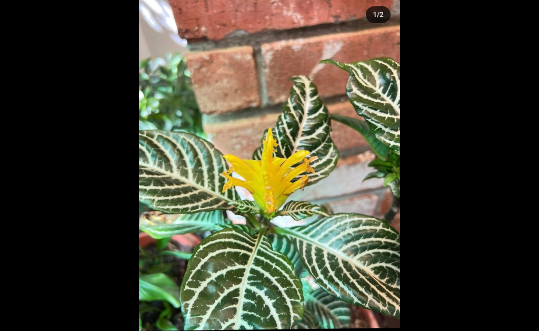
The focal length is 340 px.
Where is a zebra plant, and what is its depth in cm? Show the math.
Position in the image: (261, 246)
Edges: (138, 136), (399, 318)
Size in the image = √((399 - 138)² + (318 - 136)²) = 318 px
True size ≈ 26.5 cm
Depth = focal length · true size / size in the image = 340 · 26.5 / 318 = 28.3 cm
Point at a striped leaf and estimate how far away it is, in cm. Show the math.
Position in the image: (239, 284)
Edges: (184, 277), (301, 293)
Size in the image = √((301 - 184)² + (293 - 277)²) = 118 px
True size ≈ 8.6 cm
Depth = focal length · true size / size in the image = 340 · 8.6 / 118 = 24.8 cm
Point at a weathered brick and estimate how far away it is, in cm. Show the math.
Position in the image: (320, 50)
Edges: (265, 75), (400, 38)
Size in the image = √((400 - 265)² + (75 - 38)²) = 140 px
True size ≈ 14.6 cm
Depth = focal length · true size / size in the image = 340 · 14.6 / 140 = 35.5 cm
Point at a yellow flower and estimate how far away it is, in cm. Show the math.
Position in the image: (268, 176)
Edges: (223, 176), (313, 172)
Size in the image = √((313 - 223)² + (176 - 172)²) = 90 px
True size ≈ 7.4 cm
Depth = focal length · true size / size in the image = 340 · 7.4 / 90 = 28.0 cm
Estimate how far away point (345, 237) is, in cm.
29.3
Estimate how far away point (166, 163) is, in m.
0.296
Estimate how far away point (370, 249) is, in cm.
28.3
